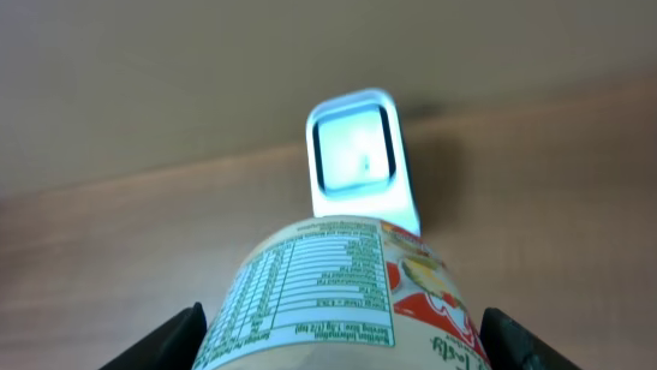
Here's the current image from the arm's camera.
<question>Is the point at [475, 269] further back in the scene than the point at [287, 113]? Answer yes or no.</question>
<answer>No.</answer>
<question>From where this photo was taken, how far away is the point at [489, 186] in cm? Number only.</question>
<answer>36.0</answer>
<question>how far away is the point at [446, 333] from the camera in this shot
(Unit: cm) Number only.</question>
<answer>7.0</answer>
